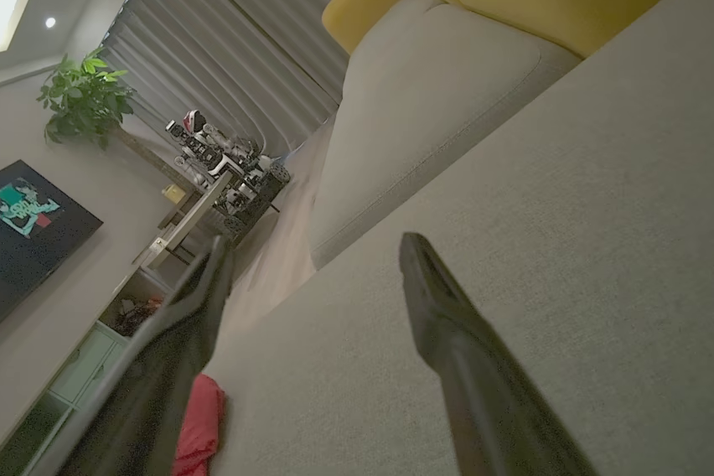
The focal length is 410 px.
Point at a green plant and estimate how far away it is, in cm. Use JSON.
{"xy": [84, 96], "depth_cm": 336.3}
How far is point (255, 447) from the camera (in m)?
0.402
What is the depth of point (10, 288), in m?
2.381
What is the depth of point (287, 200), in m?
2.950
